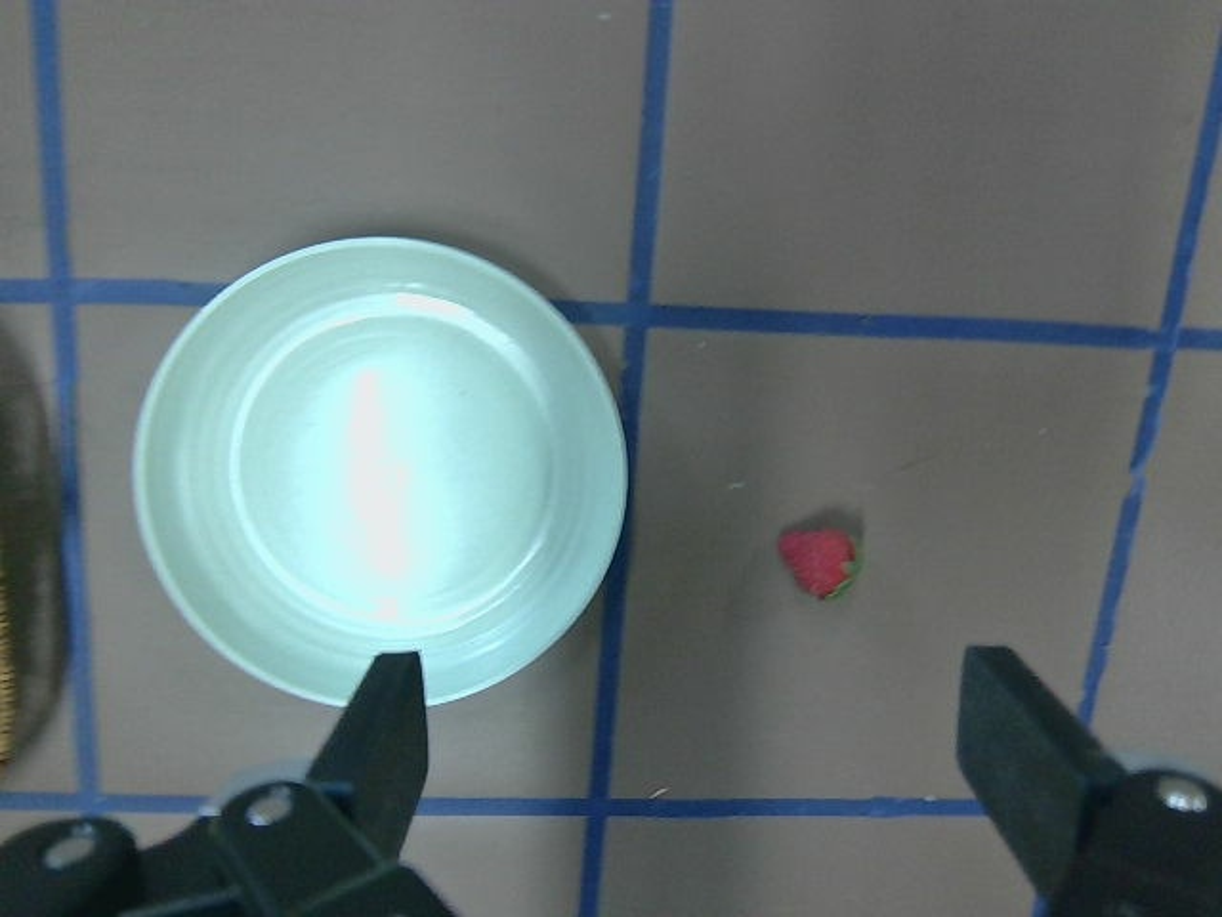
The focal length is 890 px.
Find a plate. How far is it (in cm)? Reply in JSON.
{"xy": [379, 467], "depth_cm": 38.4}
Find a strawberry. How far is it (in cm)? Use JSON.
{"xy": [821, 558], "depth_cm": 39.2}
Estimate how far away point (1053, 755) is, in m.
0.113
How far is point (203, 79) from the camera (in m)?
0.349
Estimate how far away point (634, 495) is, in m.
0.400
